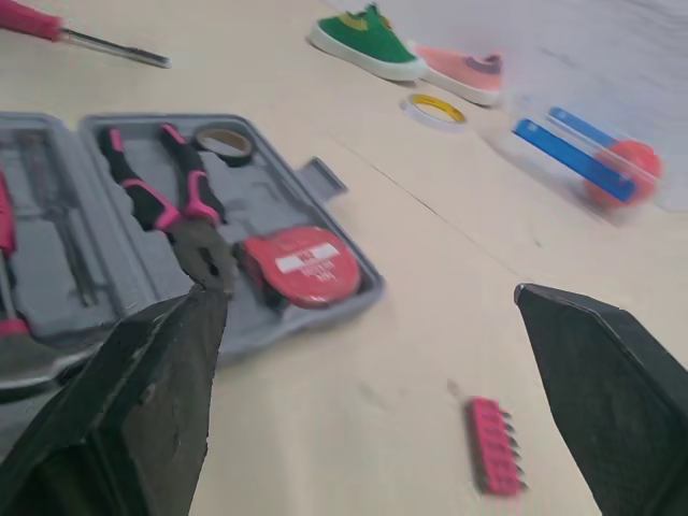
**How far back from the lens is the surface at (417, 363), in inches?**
Approx. 9.7 inches

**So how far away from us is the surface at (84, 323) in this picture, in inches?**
Approx. 7.2 inches

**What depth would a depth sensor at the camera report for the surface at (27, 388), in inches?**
Approx. 6.0 inches

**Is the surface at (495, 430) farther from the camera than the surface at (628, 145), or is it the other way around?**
The surface at (628, 145)

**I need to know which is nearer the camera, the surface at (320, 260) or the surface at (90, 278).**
The surface at (90, 278)

